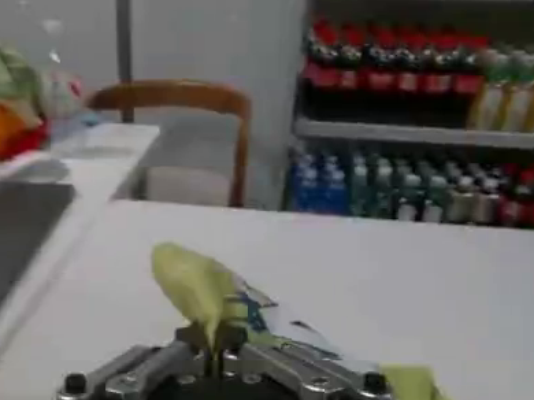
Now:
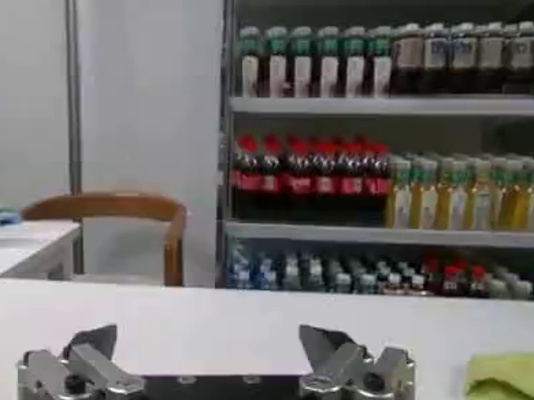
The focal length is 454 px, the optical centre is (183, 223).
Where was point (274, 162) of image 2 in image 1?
[355, 55]
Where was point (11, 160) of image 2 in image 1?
[57, 41]
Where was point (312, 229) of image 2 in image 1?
[389, 130]
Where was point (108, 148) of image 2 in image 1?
[161, 28]
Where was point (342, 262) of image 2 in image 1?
[412, 162]
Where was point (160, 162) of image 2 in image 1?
[217, 45]
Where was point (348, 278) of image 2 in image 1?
[417, 179]
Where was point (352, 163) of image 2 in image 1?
[442, 57]
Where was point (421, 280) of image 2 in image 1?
[493, 183]
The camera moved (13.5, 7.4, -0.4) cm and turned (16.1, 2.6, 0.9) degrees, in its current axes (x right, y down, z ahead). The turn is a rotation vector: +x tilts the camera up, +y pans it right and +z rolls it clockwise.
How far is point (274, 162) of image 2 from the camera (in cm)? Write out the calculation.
Same point in image 1: (355, 55)
Lens distortion: small
With the camera's turn undone = (355, 55) rotated by (-16.1, -2.6, -0.9) degrees = (321, 189)
Disparity in x = 321 - 274 = 47 px
Pixels from centre = 321 - 183 = 138 px
Depth = (focal length × move right - pixels from centre × move ahead) / disparity = (454 × 13.5 - 138 × (-0.4)) / 47 = (6129 - (-55.2)) / 47 = 6184.2 / 47 = 131.6 cm
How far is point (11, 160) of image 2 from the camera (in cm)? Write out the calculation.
Same point in image 1: (57, 41)
Lens distortion: small
With the camera's turn undone = (57, 41) rotated by (-16.1, -2.6, -0.9) degrees = (42, 178)
Disparity in x = 42 - 11 = 31 px
Pixels from centre = 42 - 183 = -141 px
Depth = (focal length × move right - pixels from centre × move ahead) / disparity = (454 × 13.5 - (-141) × (-0.4)) / 31 = (6129 - 56.4) / 31 = 6072.6 / 31 = 195.9 cm
